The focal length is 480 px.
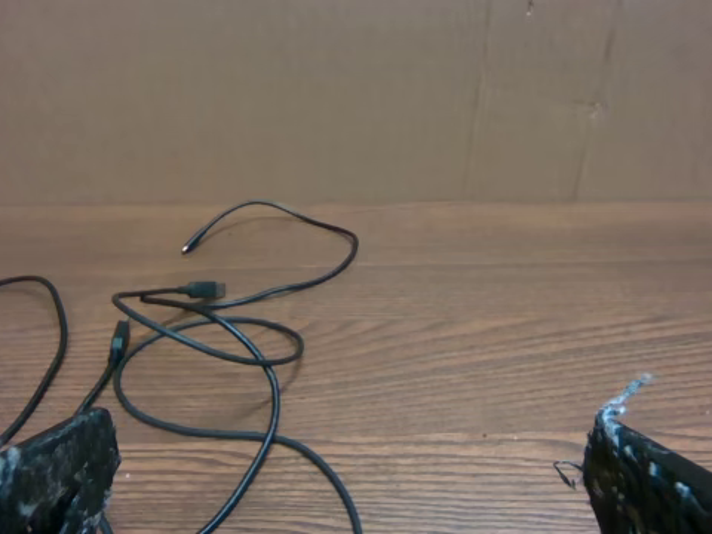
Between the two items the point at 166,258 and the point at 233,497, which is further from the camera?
the point at 166,258

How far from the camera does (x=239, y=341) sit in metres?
0.378

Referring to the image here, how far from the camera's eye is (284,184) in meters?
0.610

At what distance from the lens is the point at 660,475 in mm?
73

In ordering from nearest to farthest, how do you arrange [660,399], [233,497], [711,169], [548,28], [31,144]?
[233,497]
[660,399]
[548,28]
[31,144]
[711,169]

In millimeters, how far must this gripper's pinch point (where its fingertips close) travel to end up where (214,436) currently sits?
232

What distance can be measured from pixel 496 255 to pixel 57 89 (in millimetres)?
529

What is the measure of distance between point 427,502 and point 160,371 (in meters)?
0.207

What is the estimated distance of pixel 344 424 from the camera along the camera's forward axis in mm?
307

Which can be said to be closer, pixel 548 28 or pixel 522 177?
pixel 548 28

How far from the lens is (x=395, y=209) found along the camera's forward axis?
1.962ft

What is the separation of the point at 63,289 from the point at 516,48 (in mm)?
535

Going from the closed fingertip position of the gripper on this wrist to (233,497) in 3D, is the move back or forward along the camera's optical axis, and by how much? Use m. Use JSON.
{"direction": "forward", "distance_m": 0.164}

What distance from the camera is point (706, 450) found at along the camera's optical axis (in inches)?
11.40

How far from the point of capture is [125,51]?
1.754 feet

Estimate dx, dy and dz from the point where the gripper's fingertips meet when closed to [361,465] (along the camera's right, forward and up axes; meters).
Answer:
(0.004, 0.187, -0.082)

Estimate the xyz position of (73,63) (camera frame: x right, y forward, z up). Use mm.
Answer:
(-318, 540, 229)

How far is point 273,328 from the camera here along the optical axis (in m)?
0.392

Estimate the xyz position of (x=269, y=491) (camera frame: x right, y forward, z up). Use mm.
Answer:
(-48, 266, -125)

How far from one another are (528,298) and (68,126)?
1.812ft

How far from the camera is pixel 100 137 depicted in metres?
0.578

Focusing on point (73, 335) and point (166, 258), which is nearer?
point (73, 335)

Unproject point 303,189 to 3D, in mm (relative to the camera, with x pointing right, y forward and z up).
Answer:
(-67, 614, 99)

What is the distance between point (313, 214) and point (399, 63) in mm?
200

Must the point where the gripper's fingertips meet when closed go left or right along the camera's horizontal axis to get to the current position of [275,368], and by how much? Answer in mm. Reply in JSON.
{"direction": "left", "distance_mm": 58}

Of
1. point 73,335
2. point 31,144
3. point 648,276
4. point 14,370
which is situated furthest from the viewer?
point 31,144

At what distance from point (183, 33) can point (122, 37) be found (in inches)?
2.66
